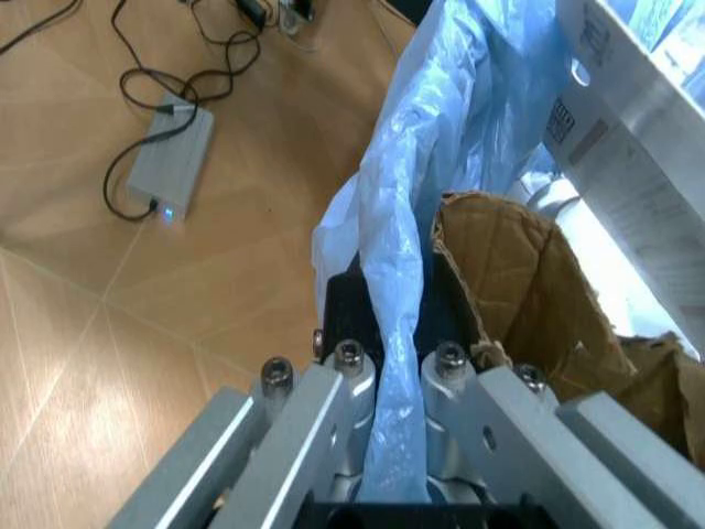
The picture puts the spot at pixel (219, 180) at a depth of 99 cm.
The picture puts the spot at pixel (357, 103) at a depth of 135 cm.
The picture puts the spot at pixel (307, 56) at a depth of 132 cm.
